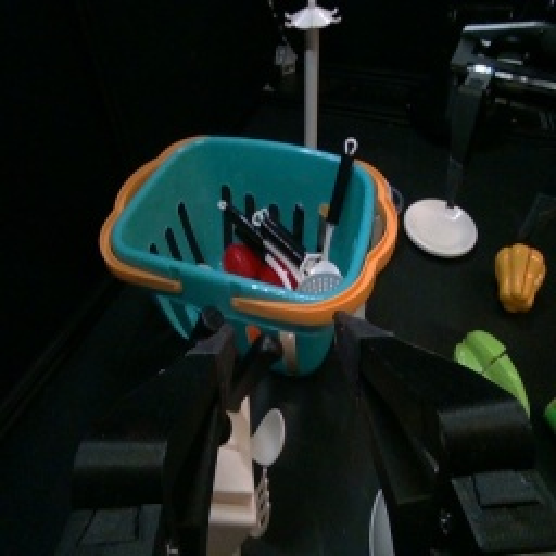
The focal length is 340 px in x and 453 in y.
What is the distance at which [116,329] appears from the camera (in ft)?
1.28

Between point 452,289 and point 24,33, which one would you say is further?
point 452,289

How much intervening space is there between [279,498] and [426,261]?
0.28m

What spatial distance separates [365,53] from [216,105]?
0.35m

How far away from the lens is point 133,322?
0.40 metres

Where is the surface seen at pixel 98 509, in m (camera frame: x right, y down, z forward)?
(-0.037, 0.035, 0.068)

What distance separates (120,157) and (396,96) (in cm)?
51.7

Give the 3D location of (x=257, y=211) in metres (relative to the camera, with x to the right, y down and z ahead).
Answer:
(-0.026, -0.060, 0.404)

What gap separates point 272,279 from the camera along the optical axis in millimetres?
366

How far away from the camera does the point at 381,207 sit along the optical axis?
30.5cm

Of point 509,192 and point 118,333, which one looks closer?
point 118,333

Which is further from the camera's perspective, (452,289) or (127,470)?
(452,289)

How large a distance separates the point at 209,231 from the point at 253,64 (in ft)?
1.29

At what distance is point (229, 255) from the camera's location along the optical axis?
0.39 metres

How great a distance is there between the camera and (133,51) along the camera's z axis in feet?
1.36

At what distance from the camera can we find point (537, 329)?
1.181ft

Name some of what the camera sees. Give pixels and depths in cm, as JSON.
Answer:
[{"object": "white stand", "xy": [311, 87], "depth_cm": 46.9}, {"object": "teal basket", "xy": [155, 237], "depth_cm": 35.8}]

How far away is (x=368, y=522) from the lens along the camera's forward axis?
0.27 meters
